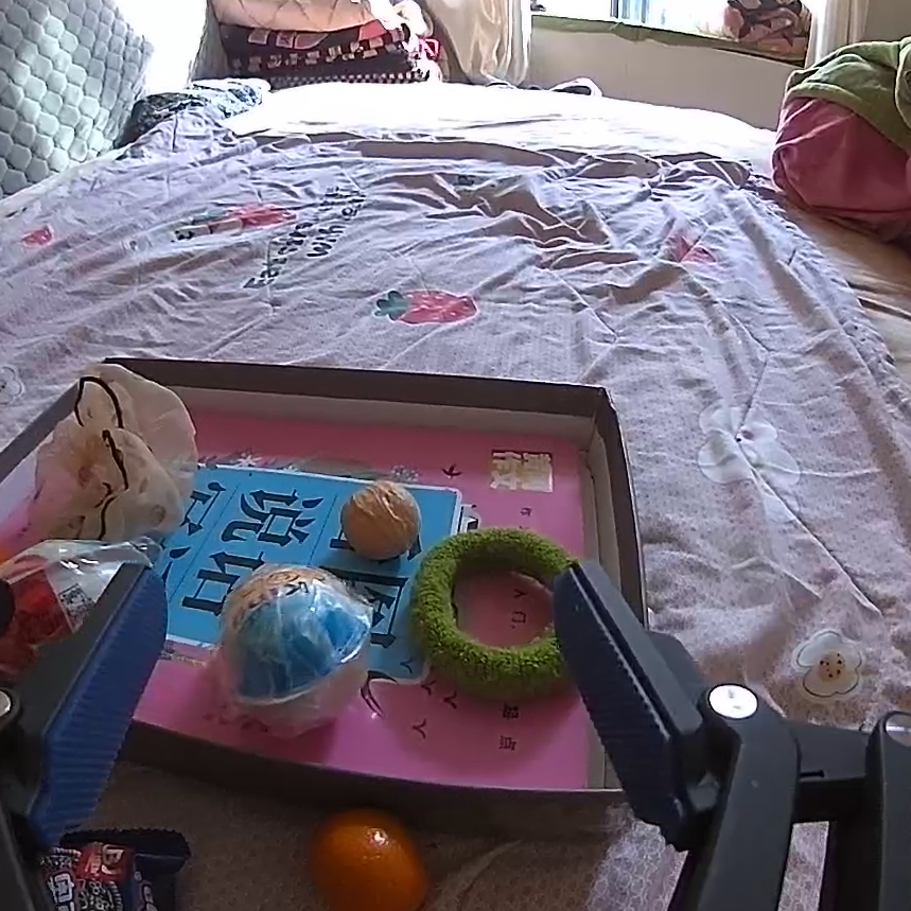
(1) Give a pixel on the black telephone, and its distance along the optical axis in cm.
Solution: This image doesn't seem to have a black telephone in it.
(2) Point to a walnut, then give the depth in cm.
Solution: (380,520), 26.2 centimetres
(3) Give the pixel coordinates of the blue wrapped ball.
Solution: (293,640)
